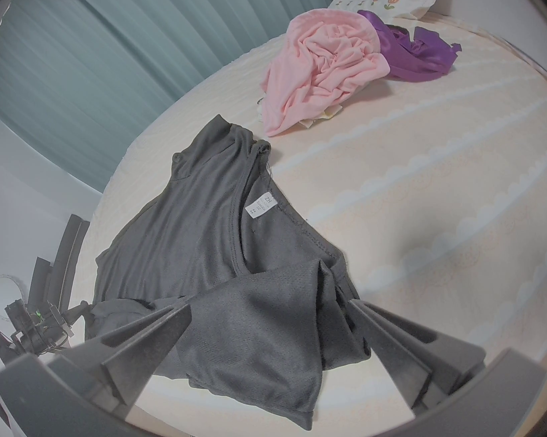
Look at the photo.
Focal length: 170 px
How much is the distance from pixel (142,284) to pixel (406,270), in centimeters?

About 32.6 centimeters.

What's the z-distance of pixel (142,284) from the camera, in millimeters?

About 215 millimeters.

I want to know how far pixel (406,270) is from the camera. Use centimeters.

About 10.9 centimeters.

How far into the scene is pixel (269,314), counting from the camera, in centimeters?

About 12.4 centimeters.

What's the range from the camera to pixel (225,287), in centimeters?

About 14.4 centimeters.

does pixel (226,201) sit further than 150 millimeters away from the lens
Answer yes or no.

Yes.

